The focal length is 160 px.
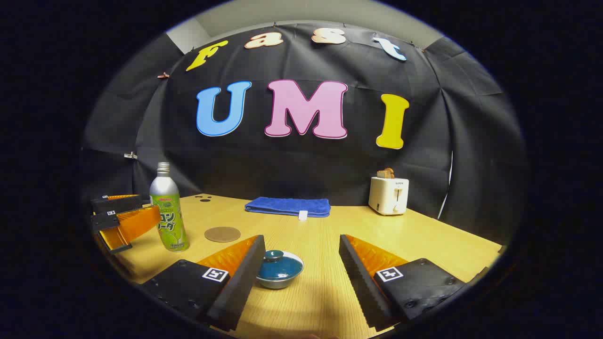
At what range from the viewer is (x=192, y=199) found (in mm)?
654

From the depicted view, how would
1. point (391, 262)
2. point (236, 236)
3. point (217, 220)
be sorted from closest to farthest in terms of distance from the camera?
1. point (391, 262)
2. point (236, 236)
3. point (217, 220)

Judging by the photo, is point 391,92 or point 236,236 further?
point 391,92

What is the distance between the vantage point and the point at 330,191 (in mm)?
733

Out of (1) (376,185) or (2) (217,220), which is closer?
(2) (217,220)

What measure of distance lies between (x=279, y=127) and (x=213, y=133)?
0.354 m

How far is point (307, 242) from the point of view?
340 millimetres

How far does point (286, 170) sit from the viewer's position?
2.359 ft

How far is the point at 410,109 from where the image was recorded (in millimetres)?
580

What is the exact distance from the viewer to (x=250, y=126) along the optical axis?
0.666 metres

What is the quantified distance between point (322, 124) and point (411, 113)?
500 mm

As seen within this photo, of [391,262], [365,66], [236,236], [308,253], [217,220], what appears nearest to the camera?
[391,262]

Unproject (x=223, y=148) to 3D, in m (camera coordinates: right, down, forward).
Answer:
(-0.404, -0.149, 0.694)

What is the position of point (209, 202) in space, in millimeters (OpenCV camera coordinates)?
(-469, 164, 651)

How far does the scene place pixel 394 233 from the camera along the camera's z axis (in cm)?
36.0

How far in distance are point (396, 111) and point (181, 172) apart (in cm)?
128.2

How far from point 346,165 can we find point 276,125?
15.44 inches

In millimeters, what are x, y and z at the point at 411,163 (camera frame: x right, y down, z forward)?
(573, -62, 638)

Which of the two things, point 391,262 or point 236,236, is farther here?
point 236,236

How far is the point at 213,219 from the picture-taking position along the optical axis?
1.443 feet

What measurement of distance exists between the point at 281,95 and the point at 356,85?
0.373 meters

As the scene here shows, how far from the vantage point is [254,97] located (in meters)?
0.626

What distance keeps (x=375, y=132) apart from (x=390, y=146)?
4.51 inches
